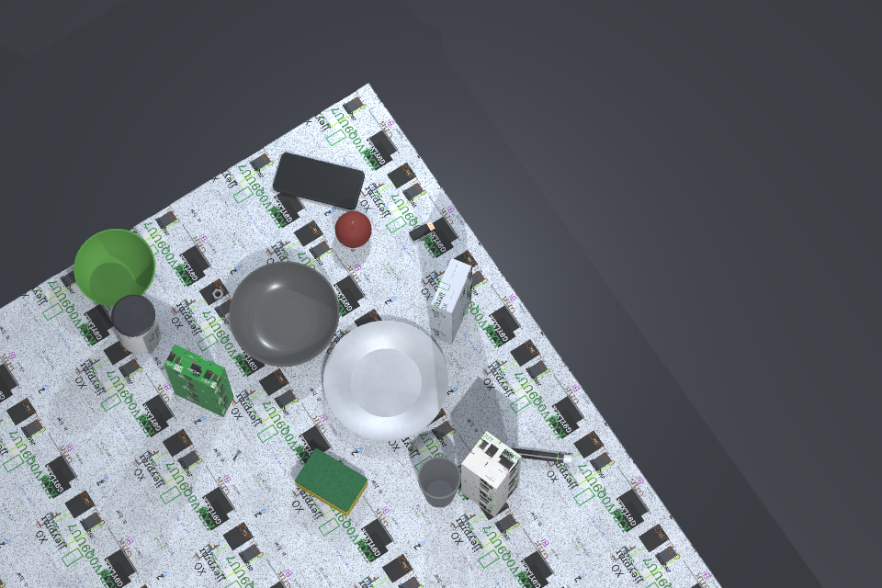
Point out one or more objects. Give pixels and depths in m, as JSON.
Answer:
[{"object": "cup", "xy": [439, 480], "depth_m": 4.420}, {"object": "box", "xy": [198, 380], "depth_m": 4.286}]

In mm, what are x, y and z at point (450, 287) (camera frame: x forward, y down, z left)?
(4330, -11, -16)

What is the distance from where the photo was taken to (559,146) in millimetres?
5247

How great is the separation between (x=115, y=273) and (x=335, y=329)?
0.400 m

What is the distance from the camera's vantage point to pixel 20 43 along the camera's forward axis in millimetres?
5318

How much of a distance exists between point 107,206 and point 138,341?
2.786ft

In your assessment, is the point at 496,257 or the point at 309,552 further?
the point at 496,257

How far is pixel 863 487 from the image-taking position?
16.530ft

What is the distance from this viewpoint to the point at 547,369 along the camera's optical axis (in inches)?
176.39

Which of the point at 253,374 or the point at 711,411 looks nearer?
the point at 253,374

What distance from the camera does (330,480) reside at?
438.7 cm

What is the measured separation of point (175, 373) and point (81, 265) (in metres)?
0.323

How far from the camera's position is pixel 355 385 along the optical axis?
4.470m

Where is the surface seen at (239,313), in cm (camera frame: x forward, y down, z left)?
(448.8, 3.4, 34.3)

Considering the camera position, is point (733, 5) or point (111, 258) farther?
point (733, 5)

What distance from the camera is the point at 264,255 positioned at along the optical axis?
14.905 feet

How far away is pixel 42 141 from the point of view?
5255mm

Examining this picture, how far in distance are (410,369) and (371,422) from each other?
0.113 meters
